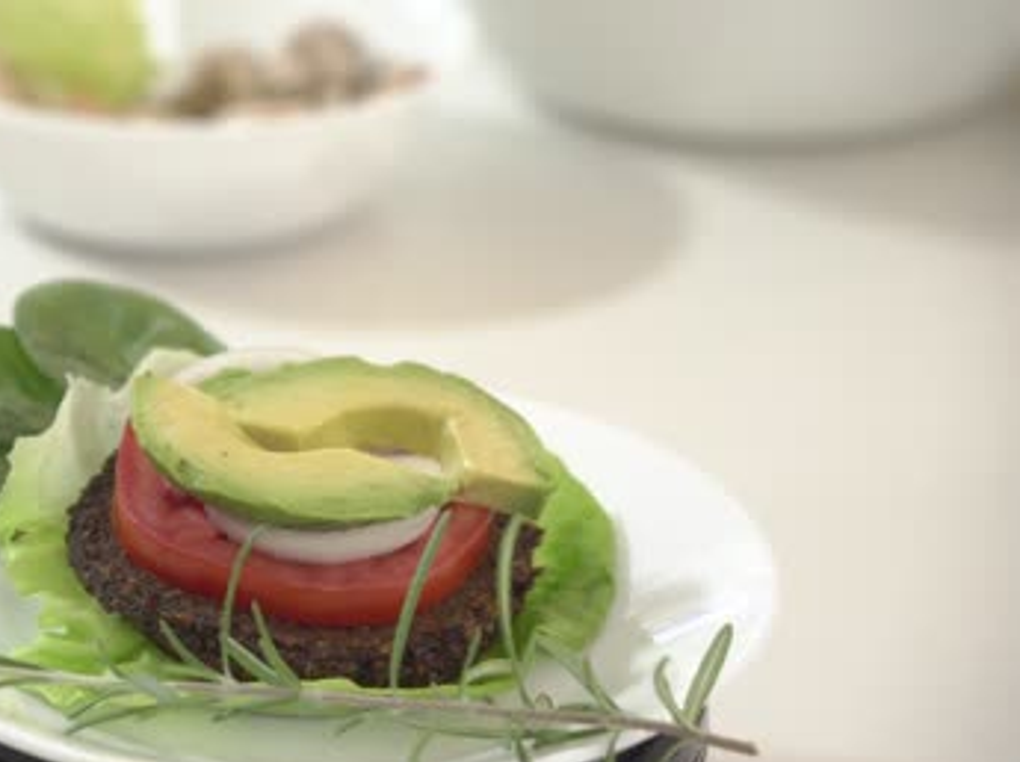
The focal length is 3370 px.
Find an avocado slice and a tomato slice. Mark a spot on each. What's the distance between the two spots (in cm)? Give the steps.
Avocado slice: pixel (394, 423), depth ≈ 72.7 cm
Tomato slice: pixel (279, 580), depth ≈ 69.7 cm
Offset across the image ≈ 4.0 cm
Depth offset = 72.7 - 69.7 = 3.0 cm
Total distance = sqrt(offset across the image^2 + depth offset^2) = sqrt(4.0^2 + 3.0^2) = 5.0 cm
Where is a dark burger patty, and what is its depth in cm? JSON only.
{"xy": [294, 639], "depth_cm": 69.3}
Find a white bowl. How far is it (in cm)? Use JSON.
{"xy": [184, 169], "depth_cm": 108.9}
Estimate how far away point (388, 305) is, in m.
1.121
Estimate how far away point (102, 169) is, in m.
1.089
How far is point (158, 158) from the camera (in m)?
1.083
